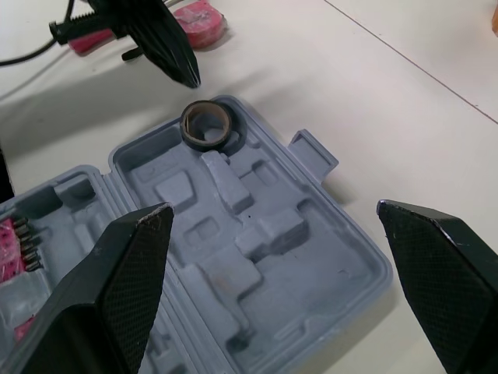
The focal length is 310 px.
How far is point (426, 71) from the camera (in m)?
0.305
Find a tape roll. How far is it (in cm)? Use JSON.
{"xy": [205, 117], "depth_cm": 26.3}
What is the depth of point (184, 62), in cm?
22.6
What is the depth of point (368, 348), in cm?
17.9
